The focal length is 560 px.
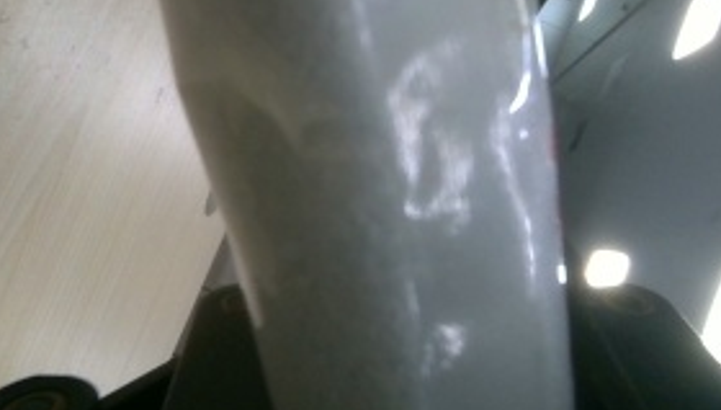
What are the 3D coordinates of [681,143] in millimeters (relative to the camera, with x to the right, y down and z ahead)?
(1583, -307, 2771)

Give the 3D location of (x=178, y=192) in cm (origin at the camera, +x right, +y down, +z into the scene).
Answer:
(-14.4, -1.0, 44.0)

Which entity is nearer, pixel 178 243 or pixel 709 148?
pixel 178 243

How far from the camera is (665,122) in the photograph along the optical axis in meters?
2.87

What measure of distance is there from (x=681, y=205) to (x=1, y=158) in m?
3.02

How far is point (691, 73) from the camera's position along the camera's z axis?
9.075 ft

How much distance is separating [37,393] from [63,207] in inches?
9.77

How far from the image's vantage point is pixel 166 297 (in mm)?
525

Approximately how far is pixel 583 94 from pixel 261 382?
12.302ft

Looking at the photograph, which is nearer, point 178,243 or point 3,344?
point 3,344

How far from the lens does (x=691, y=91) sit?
9.029 ft

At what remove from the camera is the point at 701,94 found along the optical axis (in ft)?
8.85

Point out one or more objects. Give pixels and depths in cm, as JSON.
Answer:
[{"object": "bag", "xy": [384, 189], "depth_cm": 5.6}]

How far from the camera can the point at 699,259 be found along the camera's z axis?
2.59 m

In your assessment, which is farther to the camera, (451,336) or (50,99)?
(50,99)

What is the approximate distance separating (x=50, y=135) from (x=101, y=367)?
25.7cm

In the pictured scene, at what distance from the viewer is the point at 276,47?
0.173 ft

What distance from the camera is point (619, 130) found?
314.9 centimetres
